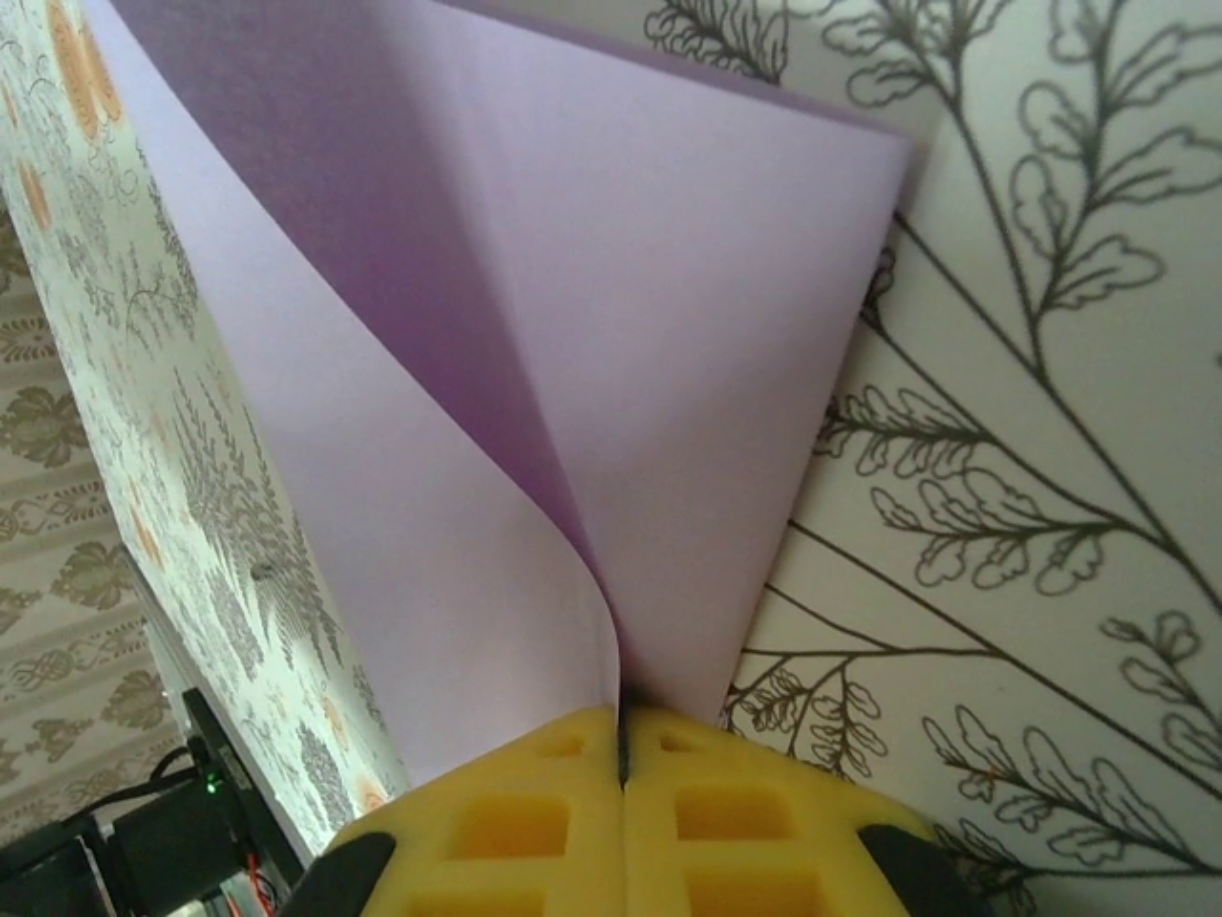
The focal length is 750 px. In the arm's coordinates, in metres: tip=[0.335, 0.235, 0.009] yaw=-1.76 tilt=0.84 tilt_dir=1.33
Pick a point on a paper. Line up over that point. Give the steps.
Paper: pixel (621, 333)
Spot straight below the gripper: (639, 733)
Offset right in the image: about 0.004 m
Offset up in the image: about 0.054 m
Image right, in the arm's axes = (cos(yaw), sin(yaw)) = (cos(-1.76), sin(-1.76)) = (-0.188, -0.982)
Image up, in the arm's axes = (-sin(yaw), cos(yaw)) = (0.982, -0.188)
Move = offset right * image right + offset up * image up = 0.004 * (-0.188, -0.982) + 0.054 * (0.982, -0.188) = (0.052, -0.014) m
Target = tip + move = (0.335, 0.235) + (0.052, -0.014) = (0.387, 0.221) m
Distance to move = sqrt(0.052^2 + (-0.014)^2) = 0.054 m
Lined up before moving (within 0.02 m)? 0.054 >= 0.02, so no
